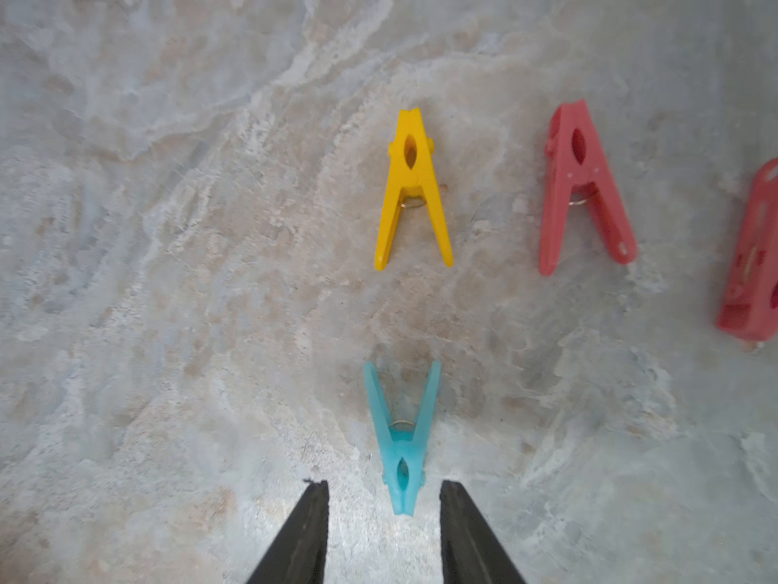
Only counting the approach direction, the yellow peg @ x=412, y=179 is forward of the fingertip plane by 3 inches.
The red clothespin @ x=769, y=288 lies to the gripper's right.
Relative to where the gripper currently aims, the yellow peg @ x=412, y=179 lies 0 inches right and 3 inches up.
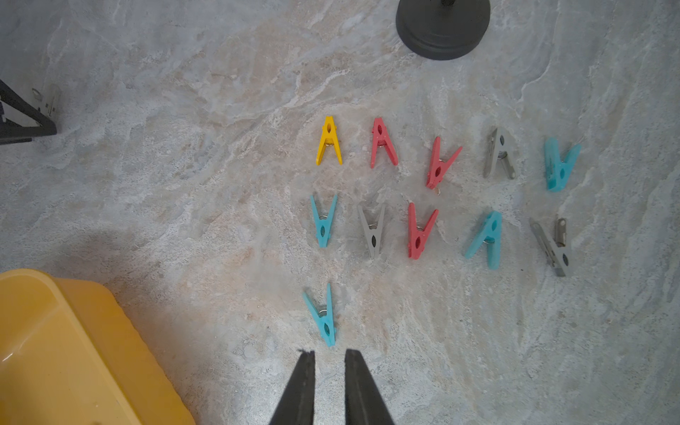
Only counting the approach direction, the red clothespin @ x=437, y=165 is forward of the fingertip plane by 8 inches.
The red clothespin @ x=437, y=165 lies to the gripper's right.
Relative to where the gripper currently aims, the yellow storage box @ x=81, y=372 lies 10 inches left and 6 inches down.
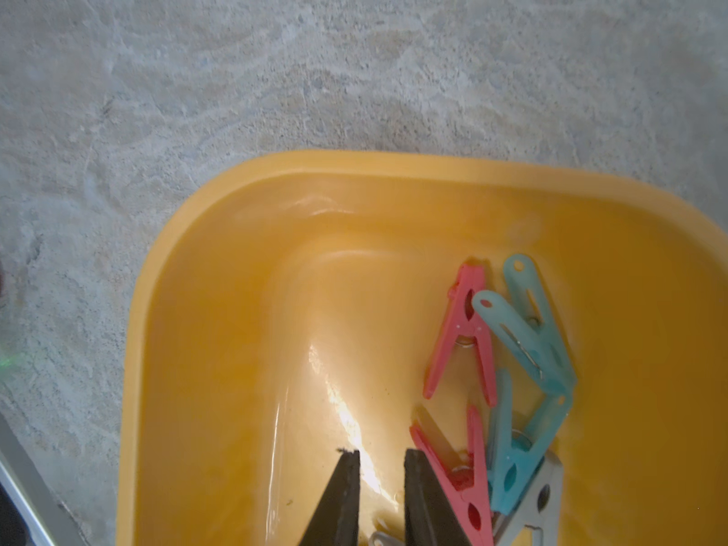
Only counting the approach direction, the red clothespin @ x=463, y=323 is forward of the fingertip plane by 2 inches.
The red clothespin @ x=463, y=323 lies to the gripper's right.
